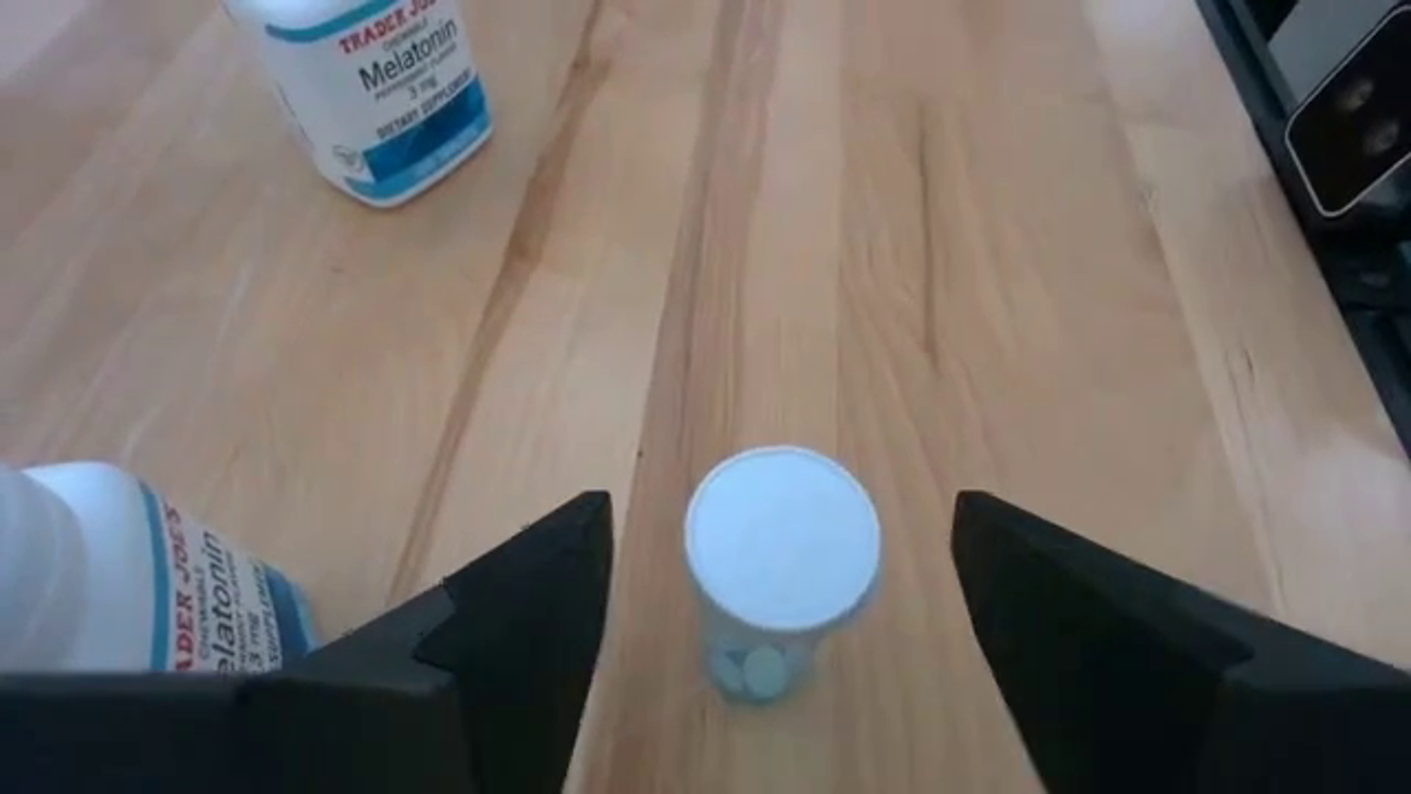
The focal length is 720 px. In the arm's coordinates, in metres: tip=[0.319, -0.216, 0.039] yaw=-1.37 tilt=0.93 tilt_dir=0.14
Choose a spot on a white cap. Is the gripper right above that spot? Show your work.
White cap: at (781, 517)
Where the gripper would land: (777, 528)
Gap right in the picture ≈ -0.002 m
Gap up in the picture ≈ -0.005 m
Picture right, in the arm's axes = (cos(yaw), sin(yaw)) = (cos(-1.37), sin(-1.37)) = (0.199, -0.980)
Picture up, in the arm's axes = (-sin(yaw), cos(yaw)) = (0.980, 0.199)
Move = gap right × picture right + gap up × picture up = -0.002 × (0.199, -0.980) + (-0.005) × (0.980, 0.199) = (-0.005, 0.001) m
Goal = tip + move = (0.319, -0.216) + (-0.005, 0.001) = (0.314, -0.215) m
Length of the move = √((-0.005)² + 0.001²) = 0.005 m
Lined up (within 0.02 m)? 0.005 < 0.02, so yes
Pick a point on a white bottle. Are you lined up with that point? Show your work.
White bottle: at (135, 596)
Where the gripper would land: (777, 528)
Gap right in the picture ≈ -0.085 m
Gap up in the picture ≈ -0.014 m
Picture right, in the arm's axes = (cos(yaw), sin(yaw)) = (cos(-1.37), sin(-1.37)) = (0.199, -0.980)
Picture up, in the arm's axes = (-sin(yaw), cos(yaw)) = (0.980, 0.199)
Move = gap right × picture right + gap up × picture up = -0.085 × (0.199, -0.980) + (-0.014) × (0.980, 0.199) = (-0.031, 0.081) m
Goal = tip + move = (0.319, -0.216) + (-0.031, 0.081) = (0.288, -0.135) m
Length of the move = √((-0.031)² + 0.081²) = 0.087 m
Lined up (within 0.02 m)? 0.087 ≥ 0.02, so no
